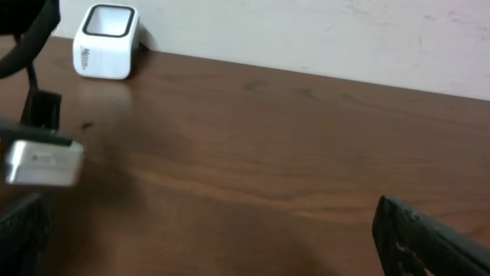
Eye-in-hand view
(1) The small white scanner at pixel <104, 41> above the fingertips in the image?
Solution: yep
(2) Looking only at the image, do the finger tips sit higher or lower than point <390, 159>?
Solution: lower
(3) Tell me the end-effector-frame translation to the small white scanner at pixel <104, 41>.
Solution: 0.157 m left; 0.041 m down; 0.406 m forward
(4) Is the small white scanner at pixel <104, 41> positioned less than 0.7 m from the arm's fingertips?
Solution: yep
